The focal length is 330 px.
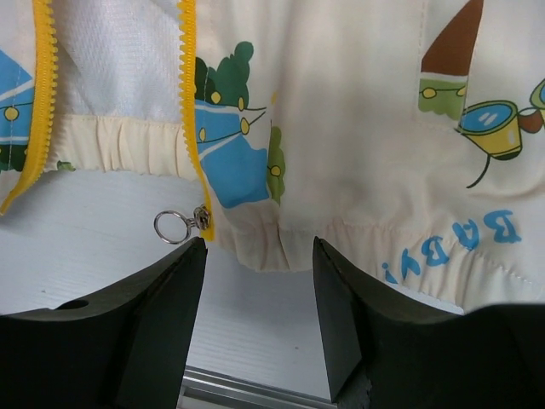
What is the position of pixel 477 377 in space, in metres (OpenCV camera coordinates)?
(0.023, 0.019, 0.038)

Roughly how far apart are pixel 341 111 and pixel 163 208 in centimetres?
10.6

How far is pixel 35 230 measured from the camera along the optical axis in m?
0.20

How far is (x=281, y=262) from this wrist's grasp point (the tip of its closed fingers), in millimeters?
37

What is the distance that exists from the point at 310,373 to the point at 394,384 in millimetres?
181

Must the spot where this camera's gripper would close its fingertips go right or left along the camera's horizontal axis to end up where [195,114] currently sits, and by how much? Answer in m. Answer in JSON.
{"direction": "left", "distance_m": 0.029}

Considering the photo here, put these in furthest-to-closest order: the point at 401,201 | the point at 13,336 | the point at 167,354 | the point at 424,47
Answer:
the point at 401,201, the point at 424,47, the point at 167,354, the point at 13,336

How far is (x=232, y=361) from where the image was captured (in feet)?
0.74

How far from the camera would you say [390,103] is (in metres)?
0.14

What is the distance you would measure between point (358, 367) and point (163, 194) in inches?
5.43

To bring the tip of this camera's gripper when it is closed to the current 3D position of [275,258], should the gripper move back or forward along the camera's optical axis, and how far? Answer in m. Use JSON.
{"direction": "forward", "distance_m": 0.032}

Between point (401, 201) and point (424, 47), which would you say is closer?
point (424, 47)

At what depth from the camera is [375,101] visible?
14.3 cm

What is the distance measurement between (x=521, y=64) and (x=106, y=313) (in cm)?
16.2

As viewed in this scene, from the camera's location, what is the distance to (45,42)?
0.460 ft

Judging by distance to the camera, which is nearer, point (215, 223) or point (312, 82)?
point (312, 82)

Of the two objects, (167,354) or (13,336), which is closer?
(13,336)

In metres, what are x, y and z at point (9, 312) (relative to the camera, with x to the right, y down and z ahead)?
(-0.188, 0.073, 0.236)

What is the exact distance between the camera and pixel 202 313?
212 millimetres

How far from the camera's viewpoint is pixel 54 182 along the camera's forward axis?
0.607ft

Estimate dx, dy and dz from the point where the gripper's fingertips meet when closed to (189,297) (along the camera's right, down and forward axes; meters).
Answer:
(-0.024, 0.016, -0.028)

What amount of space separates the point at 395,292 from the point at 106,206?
16.2cm

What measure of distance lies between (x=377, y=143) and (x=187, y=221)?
107 mm

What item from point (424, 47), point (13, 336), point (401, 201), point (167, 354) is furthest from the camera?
point (401, 201)

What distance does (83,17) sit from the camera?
0.458ft

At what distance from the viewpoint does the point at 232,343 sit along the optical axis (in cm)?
22.0

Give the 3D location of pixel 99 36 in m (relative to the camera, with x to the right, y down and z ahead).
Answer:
(-0.076, -0.076, 0.144)
